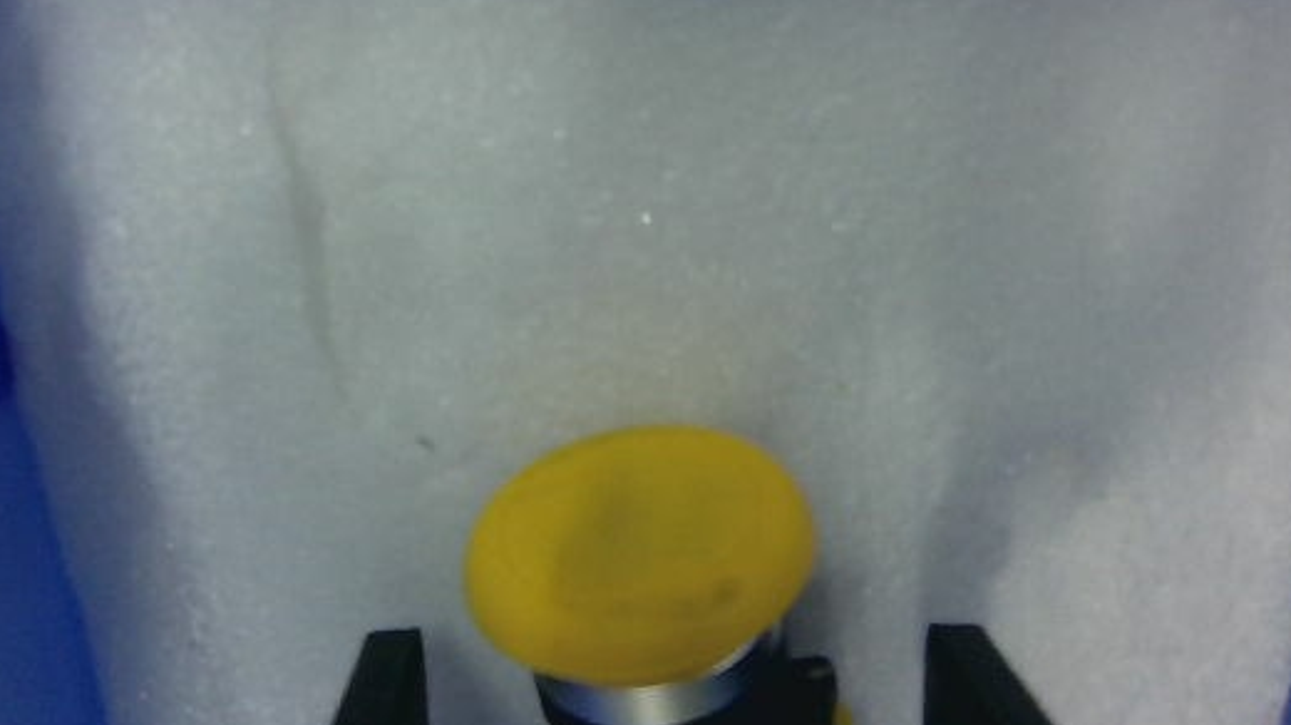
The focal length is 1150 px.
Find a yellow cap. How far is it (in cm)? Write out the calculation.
Location: (649, 549)
Endpoints: (467, 557), (813, 557)
Size in the image = 813 − 467 = 346 px
Real size ≈ 3.8 cm
Distance = focal length × real size / size in the image = 1150 × 3.8 / 346 = 12.6 cm
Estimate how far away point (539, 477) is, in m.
0.140
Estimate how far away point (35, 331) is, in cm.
14.3
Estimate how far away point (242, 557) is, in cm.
15.3
